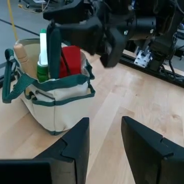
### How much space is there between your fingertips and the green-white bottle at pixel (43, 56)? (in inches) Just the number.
8.7

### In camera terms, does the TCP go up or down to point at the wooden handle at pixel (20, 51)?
up

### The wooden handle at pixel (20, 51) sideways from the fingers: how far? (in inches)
4.9 left

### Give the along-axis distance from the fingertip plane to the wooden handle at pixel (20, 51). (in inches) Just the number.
7.3

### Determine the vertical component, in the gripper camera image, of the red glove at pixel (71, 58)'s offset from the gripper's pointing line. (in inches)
0.3 up

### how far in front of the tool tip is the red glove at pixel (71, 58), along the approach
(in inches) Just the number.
9.4

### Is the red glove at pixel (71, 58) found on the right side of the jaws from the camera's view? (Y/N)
N

